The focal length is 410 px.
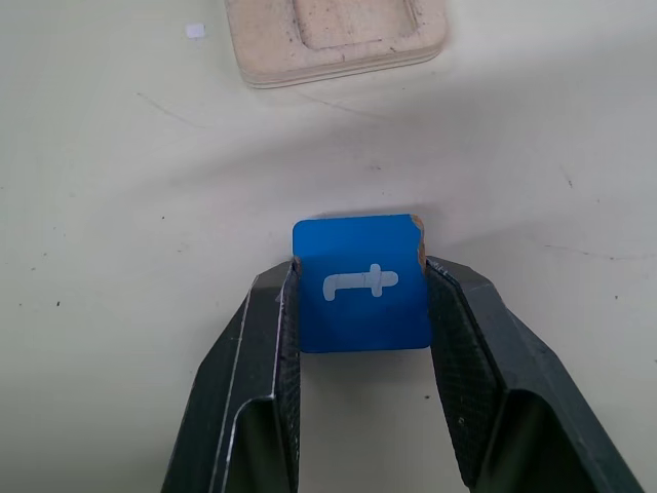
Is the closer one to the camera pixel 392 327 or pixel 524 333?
pixel 524 333

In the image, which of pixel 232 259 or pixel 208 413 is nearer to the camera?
pixel 208 413

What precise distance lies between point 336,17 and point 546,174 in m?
0.074

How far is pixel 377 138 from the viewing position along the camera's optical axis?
114 mm

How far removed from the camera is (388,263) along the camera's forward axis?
0.316 feet

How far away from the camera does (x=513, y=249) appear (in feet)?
0.358

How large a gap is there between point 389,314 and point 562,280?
5.2 centimetres

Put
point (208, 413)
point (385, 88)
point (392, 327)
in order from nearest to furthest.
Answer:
point (208, 413) → point (392, 327) → point (385, 88)

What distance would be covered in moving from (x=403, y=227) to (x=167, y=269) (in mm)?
62

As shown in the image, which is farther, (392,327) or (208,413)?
(392,327)

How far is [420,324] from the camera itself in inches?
3.50

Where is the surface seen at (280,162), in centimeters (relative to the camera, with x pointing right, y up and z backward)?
(-1.2, 2.3, -11.3)

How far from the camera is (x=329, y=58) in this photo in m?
0.110

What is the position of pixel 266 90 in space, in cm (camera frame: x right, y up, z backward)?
(-1.6, 4.4, -11.6)

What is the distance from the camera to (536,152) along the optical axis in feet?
0.377

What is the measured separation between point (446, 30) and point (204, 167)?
8.0 cm

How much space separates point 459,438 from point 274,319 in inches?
1.55

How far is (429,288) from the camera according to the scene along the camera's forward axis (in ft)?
0.283

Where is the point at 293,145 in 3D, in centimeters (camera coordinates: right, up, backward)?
(-0.8, 2.8, -11.3)

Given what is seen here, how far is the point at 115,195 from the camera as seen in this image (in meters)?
0.110

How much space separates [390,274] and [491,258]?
0.032 m

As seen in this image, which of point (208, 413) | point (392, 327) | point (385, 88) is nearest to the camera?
point (208, 413)

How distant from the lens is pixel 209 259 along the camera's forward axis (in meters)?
0.107
